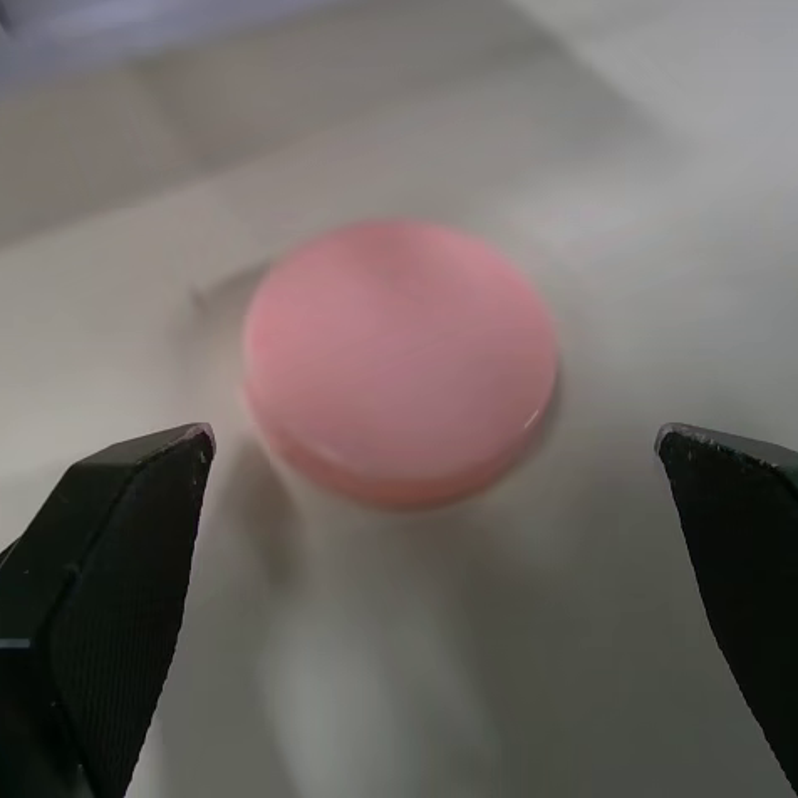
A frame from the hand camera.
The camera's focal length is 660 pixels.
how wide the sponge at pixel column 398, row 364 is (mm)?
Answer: 53 mm.
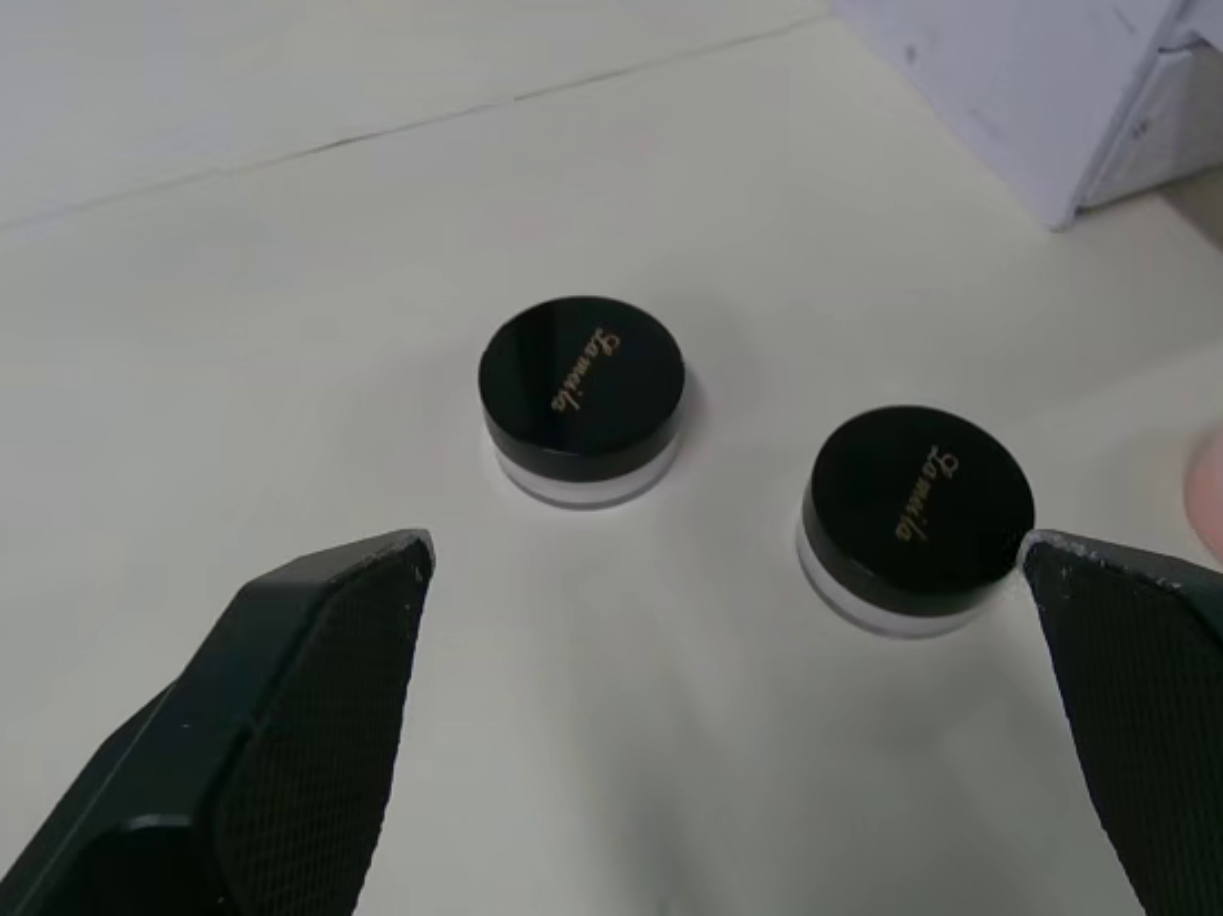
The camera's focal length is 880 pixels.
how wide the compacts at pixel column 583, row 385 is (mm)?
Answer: 49 mm.
